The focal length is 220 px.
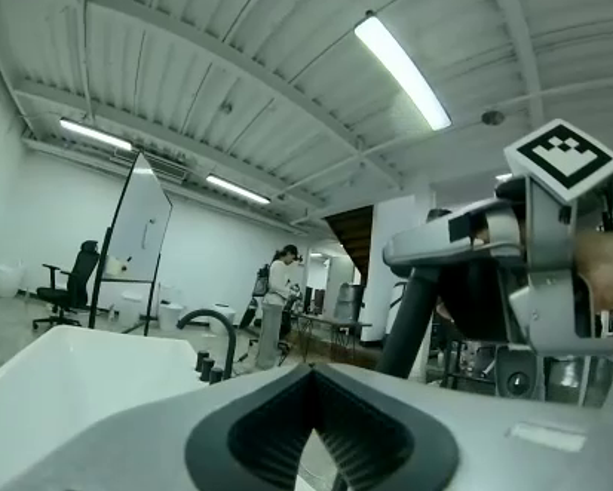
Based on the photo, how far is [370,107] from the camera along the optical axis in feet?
7.094

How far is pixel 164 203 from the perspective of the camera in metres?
2.093

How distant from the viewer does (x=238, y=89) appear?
2126 millimetres

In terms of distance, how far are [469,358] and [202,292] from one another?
180.24 inches

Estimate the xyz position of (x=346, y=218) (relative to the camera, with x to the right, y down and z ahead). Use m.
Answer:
(0.850, -0.573, 4.715)

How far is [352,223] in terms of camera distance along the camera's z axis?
4.696 meters

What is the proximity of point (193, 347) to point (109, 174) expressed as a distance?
3395mm

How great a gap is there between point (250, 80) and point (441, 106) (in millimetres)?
1686

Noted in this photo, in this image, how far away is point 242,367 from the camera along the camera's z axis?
2516 mm

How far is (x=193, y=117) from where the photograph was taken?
2.571m

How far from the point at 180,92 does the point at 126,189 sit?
172.9cm

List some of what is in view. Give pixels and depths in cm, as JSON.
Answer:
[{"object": "faucet", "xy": [232, 347], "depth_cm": 68.8}]

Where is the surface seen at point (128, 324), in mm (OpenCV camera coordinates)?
(-2821, 1211, 2884)

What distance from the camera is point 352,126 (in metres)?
2.486

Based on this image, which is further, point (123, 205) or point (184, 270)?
point (184, 270)

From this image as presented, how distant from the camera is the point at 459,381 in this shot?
2085mm

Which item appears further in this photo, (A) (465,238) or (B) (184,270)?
(B) (184,270)

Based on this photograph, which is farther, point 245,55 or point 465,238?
point 245,55
